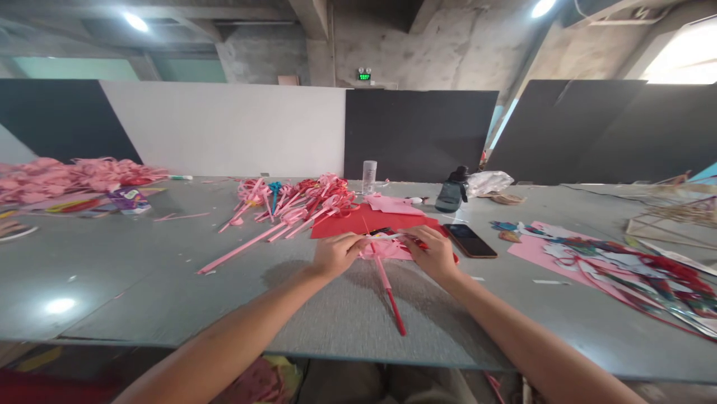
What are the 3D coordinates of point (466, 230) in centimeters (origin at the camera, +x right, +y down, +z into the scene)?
(34.9, 11.6, 56.1)

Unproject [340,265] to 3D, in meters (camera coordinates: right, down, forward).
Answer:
(-0.029, 0.153, 0.327)

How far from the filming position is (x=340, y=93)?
898 mm

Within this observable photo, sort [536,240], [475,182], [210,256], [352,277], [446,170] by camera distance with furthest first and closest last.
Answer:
1. [446,170]
2. [475,182]
3. [536,240]
4. [210,256]
5. [352,277]

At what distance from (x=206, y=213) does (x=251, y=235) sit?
28.5 cm

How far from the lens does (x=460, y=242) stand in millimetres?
500

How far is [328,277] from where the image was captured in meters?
0.317

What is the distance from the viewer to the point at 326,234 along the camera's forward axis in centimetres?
53.2

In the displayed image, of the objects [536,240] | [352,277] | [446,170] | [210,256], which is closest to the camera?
[352,277]

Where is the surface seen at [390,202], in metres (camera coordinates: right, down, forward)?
(0.139, -0.003, 0.729)

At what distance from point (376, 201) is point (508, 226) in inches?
18.47

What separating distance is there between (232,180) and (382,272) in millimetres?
1096

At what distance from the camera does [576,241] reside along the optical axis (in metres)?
0.535

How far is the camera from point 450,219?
0.636 metres

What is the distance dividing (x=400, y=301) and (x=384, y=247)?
0.169m

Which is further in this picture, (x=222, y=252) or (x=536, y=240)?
(x=536, y=240)

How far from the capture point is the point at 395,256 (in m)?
0.434

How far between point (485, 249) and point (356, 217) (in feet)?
1.276

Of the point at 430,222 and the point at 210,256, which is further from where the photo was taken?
the point at 430,222

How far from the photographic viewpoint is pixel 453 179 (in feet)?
2.046

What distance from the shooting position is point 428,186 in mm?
968

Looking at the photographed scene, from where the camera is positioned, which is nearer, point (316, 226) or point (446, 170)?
point (316, 226)

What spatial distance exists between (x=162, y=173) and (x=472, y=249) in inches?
67.60
